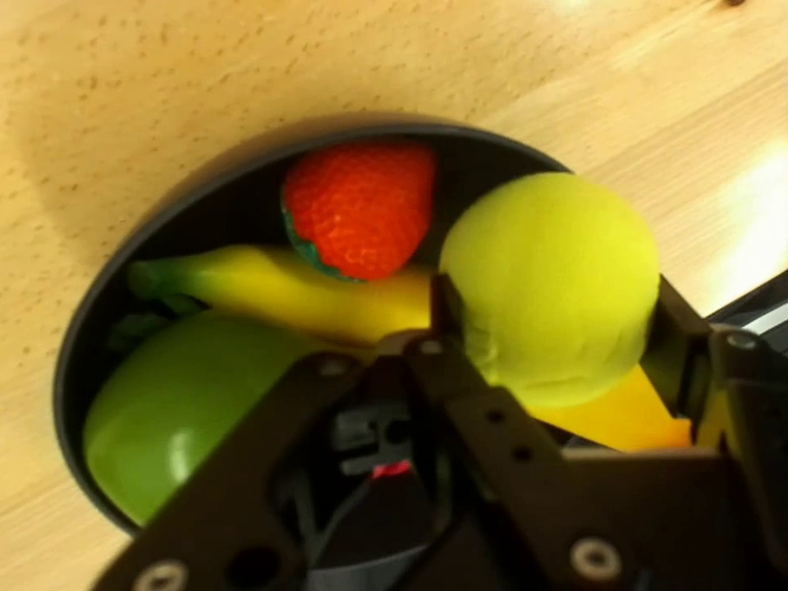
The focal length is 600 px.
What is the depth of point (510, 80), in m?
0.215
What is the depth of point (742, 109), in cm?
26.2
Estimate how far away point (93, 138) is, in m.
0.177
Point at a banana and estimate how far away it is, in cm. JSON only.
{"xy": [286, 286], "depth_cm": 18.8}
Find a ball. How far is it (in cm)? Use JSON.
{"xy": [551, 254], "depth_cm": 14.7}
